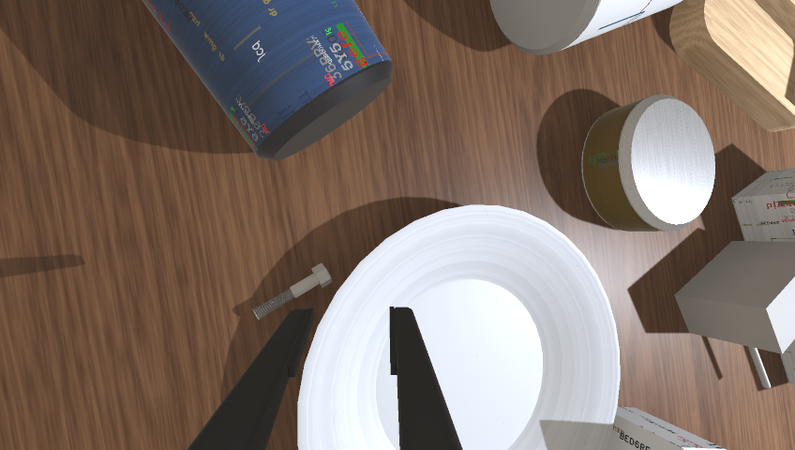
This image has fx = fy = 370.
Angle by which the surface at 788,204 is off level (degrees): 90
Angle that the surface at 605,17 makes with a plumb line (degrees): 26
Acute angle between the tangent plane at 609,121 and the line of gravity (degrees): 1
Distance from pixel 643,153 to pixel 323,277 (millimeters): 195
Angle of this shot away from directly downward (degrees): 21
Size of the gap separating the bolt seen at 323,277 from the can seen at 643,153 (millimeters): 172
